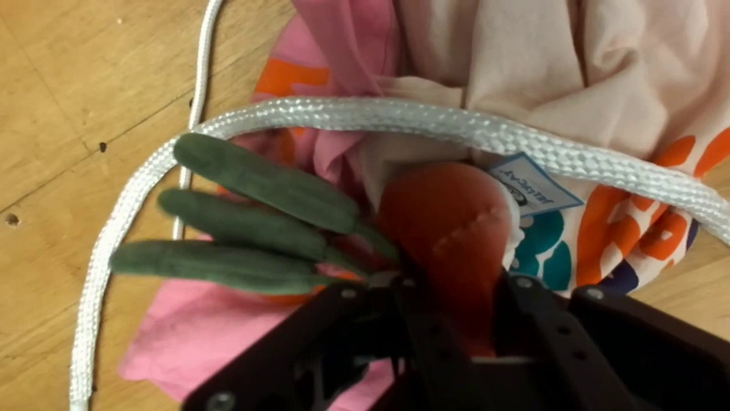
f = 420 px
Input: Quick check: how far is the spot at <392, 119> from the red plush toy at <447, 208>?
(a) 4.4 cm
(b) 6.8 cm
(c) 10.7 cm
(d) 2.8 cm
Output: (a) 4.4 cm
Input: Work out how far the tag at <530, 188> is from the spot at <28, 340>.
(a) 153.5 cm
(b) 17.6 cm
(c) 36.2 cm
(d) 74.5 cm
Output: (c) 36.2 cm
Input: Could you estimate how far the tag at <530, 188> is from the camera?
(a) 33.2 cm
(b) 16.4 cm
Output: (b) 16.4 cm
